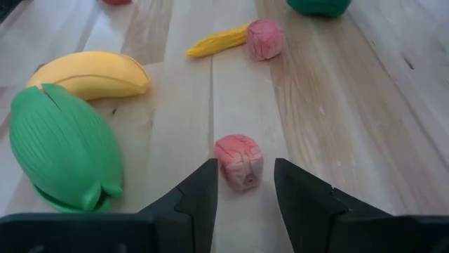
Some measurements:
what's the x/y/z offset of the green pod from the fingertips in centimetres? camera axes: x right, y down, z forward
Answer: [-9.1, -0.9, 0.3]
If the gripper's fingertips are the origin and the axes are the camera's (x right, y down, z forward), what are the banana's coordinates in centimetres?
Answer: [-10.5, -5.6, 5.1]
